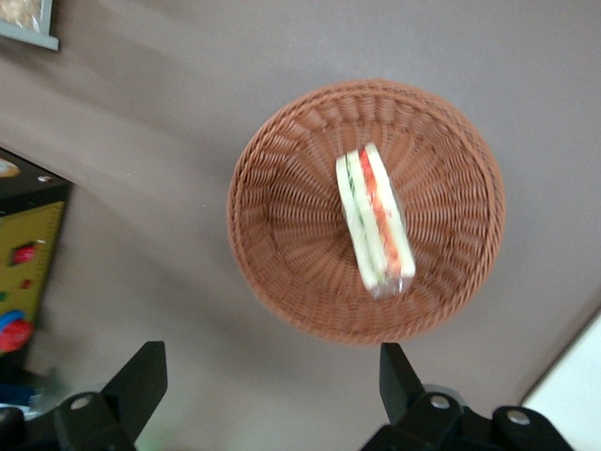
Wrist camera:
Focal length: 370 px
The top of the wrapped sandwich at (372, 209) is 12.8cm above the work surface.
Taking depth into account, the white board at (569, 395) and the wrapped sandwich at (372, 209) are 39.2cm apart.
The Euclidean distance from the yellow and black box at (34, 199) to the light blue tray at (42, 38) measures 17.7cm.
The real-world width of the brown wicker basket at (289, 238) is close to 29.0cm.
